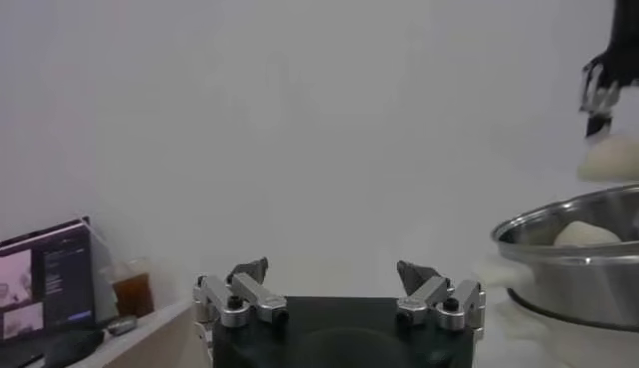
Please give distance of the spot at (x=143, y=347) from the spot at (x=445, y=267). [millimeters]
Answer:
625 millimeters
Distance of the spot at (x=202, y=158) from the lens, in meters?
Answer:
0.799 meters
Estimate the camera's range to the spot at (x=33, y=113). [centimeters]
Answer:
87.2 centimeters
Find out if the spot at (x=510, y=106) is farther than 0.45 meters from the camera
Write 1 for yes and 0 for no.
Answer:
1
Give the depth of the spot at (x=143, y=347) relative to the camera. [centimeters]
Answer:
60.8 centimeters
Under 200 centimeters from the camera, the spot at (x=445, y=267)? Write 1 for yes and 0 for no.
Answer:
1
